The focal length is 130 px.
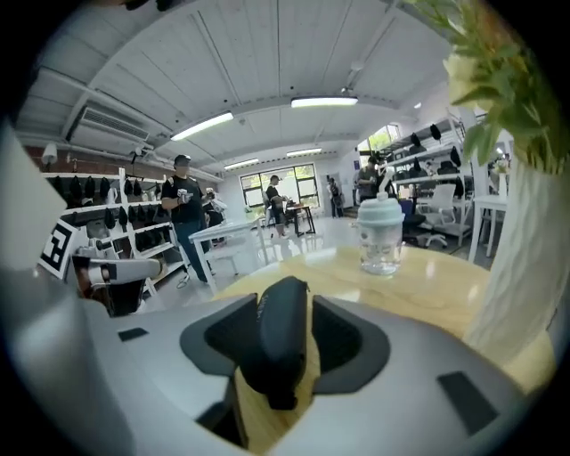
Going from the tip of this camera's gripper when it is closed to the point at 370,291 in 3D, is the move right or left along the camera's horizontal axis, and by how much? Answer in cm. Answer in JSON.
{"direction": "right", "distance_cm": 16.0}

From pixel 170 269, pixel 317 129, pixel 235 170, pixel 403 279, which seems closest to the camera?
pixel 403 279

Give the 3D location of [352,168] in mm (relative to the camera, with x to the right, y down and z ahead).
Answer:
(2906, -2709, 5385)

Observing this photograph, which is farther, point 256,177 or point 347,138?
point 256,177

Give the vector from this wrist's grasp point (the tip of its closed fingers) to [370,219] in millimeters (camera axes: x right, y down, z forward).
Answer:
(166, -71, 124)

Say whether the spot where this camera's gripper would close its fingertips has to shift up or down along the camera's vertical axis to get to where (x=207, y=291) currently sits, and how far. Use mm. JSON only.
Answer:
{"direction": "down", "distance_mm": 808}

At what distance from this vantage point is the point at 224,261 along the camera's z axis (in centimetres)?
259.2

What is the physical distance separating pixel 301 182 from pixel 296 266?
538.9 centimetres

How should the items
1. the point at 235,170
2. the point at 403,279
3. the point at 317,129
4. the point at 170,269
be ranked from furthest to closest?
the point at 235,170 → the point at 317,129 → the point at 170,269 → the point at 403,279

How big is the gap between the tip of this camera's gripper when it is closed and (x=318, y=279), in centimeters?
21.4

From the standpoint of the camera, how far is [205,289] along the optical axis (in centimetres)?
164.9

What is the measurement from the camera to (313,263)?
0.375m

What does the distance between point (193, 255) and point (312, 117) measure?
385.8cm

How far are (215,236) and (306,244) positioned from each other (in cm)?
207.4

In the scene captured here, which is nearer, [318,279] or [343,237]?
[318,279]

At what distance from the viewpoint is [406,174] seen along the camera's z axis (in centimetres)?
214.4

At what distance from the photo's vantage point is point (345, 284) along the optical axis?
25.4cm

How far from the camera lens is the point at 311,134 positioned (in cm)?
366.6

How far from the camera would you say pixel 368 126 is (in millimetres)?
3187

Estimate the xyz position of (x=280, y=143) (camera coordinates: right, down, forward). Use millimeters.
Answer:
(-205, -2705, 3832)

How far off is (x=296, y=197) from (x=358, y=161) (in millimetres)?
3420

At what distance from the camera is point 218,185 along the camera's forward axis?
5032 millimetres

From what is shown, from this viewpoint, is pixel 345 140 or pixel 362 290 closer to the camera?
pixel 362 290

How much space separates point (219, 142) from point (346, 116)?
3.430m

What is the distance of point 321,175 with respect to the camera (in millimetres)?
5342

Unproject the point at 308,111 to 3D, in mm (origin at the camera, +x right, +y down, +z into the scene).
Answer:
(487, -2710, 2495)

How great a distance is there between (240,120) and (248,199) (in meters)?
3.096
